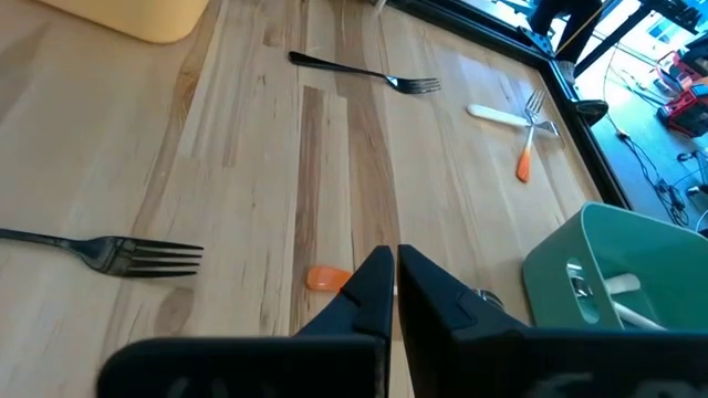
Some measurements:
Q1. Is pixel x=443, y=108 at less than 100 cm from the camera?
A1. Yes.

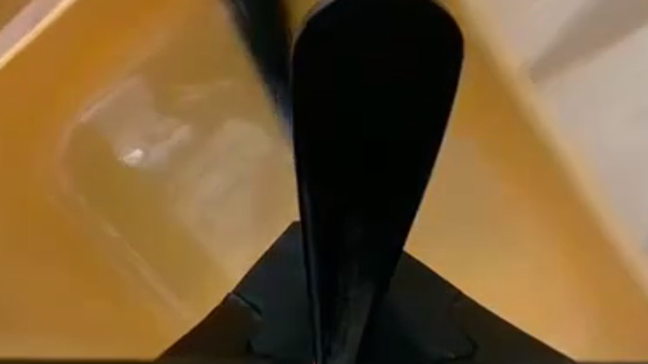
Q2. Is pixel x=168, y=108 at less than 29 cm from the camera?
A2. Yes.

